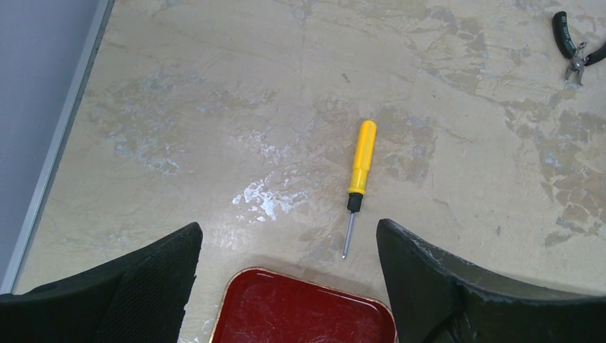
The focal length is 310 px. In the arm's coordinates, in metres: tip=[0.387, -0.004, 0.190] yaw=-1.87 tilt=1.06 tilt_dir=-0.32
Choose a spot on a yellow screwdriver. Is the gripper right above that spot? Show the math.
Yellow screwdriver: at (364, 146)
Going straight down, the gripper lands at: (291, 236)
Offset right in the image: about 0.076 m
Offset up in the image: about 0.093 m
Image right, in the arm's axes = (cos(yaw), sin(yaw)) = (cos(-1.87), sin(-1.87)) = (-0.295, -0.956)
Image up, in the arm's axes = (-sin(yaw), cos(yaw)) = (0.956, -0.295)
Move = offset right * image right + offset up * image up = 0.076 * (-0.295, -0.956) + 0.093 * (0.956, -0.295) = (0.066, -0.100) m
New position = tip + move = (0.387, -0.004) + (0.066, -0.100) = (0.453, -0.104) m
Distance to move = sqrt(0.066^2 + (-0.100)^2) = 0.120 m
Lined up (within 0.02 m)? 0.120 >= 0.02, so no
